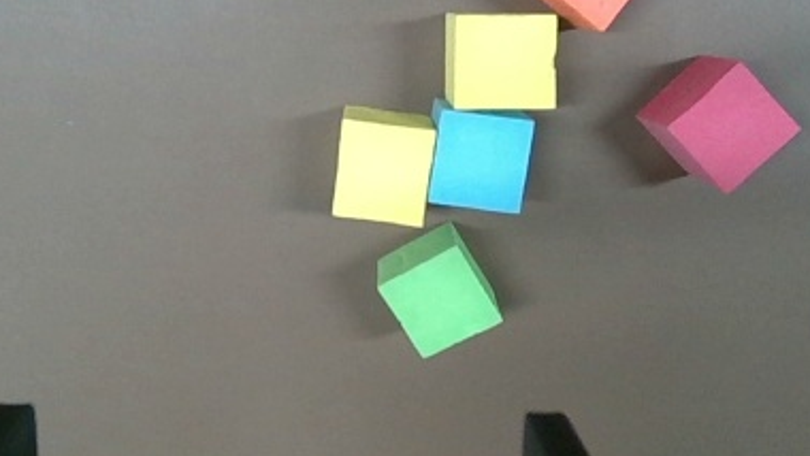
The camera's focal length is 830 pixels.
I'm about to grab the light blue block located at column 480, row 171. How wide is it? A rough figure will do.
6 centimetres.
